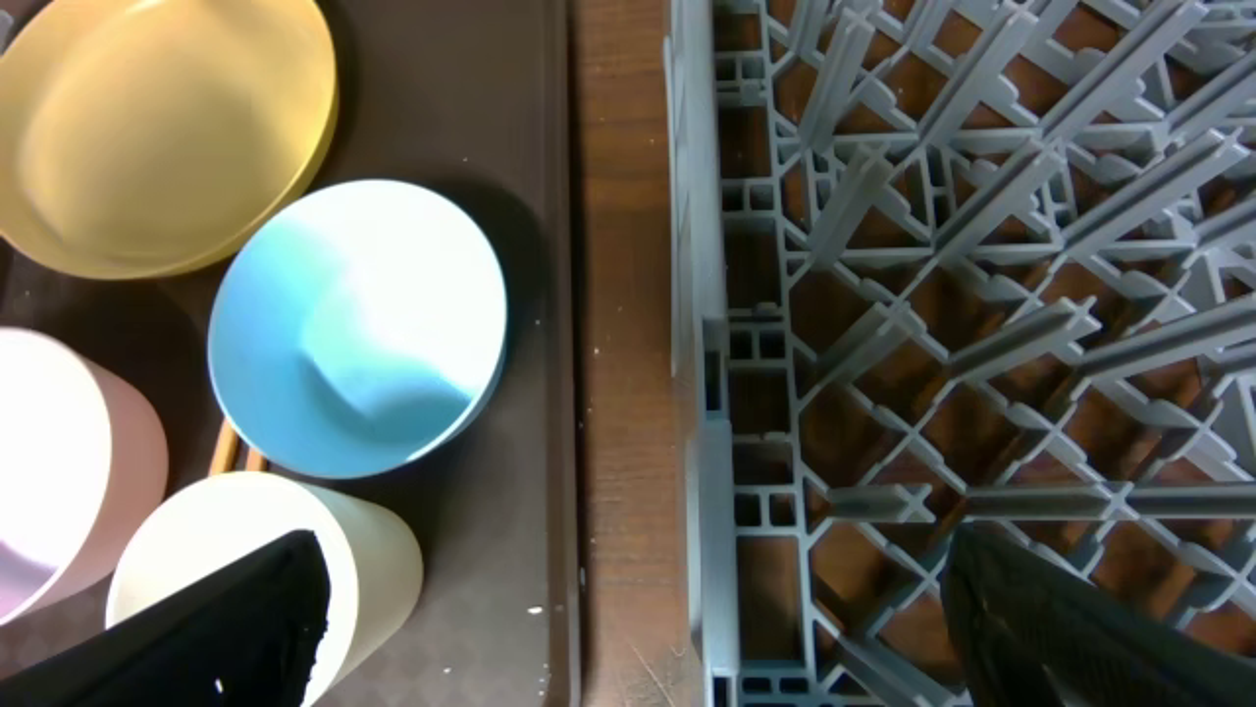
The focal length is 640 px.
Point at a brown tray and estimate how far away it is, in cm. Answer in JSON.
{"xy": [452, 105], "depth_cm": 31.9}
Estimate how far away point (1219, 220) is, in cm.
25.3
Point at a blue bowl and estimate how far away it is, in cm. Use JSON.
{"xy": [360, 305], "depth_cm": 28.7}
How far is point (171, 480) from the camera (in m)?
0.280
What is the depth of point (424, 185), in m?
0.309
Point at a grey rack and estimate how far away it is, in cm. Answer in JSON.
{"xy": [1062, 193], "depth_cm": 27.1}
